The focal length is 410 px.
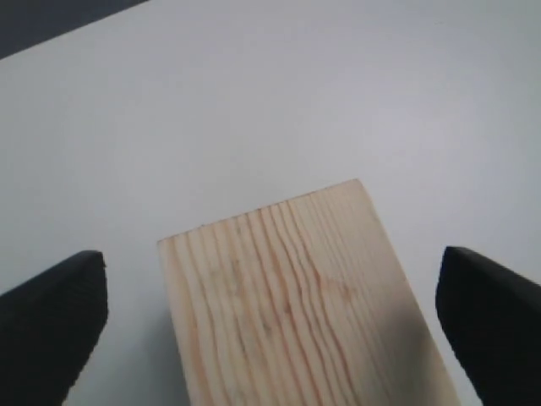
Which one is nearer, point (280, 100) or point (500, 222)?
point (500, 222)

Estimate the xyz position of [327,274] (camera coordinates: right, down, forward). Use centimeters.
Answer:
(1.9, 2.9, 13.5)

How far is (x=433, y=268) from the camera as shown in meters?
0.217

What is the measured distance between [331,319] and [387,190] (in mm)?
121

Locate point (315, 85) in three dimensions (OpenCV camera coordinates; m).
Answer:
(0.029, -0.063, 0.264)

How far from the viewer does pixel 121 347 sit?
21.3 centimetres

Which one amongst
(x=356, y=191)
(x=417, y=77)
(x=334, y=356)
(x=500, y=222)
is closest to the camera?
(x=334, y=356)

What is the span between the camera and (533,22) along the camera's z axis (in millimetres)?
269

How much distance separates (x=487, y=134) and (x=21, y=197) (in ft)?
0.901

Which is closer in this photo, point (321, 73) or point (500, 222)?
point (500, 222)

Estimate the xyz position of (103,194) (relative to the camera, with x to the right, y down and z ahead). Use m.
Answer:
(-0.097, 0.006, 0.245)

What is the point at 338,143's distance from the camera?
24.7 centimetres

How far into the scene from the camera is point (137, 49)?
0.283 m

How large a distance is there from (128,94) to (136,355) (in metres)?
0.158

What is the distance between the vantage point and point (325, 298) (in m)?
0.132

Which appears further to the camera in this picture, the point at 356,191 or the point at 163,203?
the point at 163,203

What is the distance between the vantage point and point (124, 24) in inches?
11.52

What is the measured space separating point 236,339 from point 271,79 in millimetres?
181

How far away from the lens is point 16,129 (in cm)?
26.6

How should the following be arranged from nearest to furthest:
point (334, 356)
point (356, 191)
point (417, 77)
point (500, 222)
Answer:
point (334, 356) → point (356, 191) → point (500, 222) → point (417, 77)

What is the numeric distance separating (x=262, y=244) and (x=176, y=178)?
0.121 metres

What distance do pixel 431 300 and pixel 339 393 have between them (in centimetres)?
10.8

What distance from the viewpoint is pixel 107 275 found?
0.746 ft
